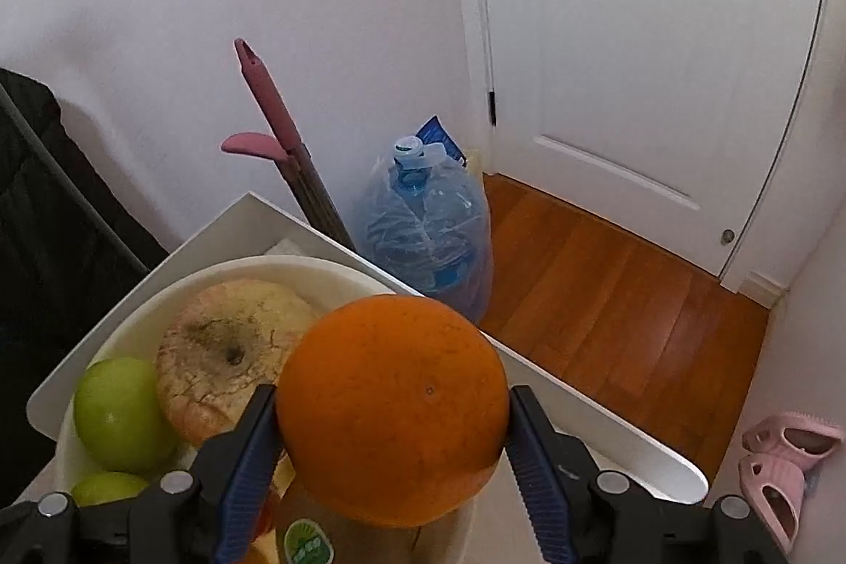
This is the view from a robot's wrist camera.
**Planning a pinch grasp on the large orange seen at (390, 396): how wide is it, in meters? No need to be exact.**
The large orange seen at (390, 396): about 0.06 meters.

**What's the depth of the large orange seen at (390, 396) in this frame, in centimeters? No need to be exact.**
Approximately 10 centimeters.

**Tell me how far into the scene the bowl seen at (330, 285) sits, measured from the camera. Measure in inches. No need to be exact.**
It's about 8 inches away.

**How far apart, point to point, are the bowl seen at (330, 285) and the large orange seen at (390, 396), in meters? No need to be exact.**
Around 0.11 meters, point to point.

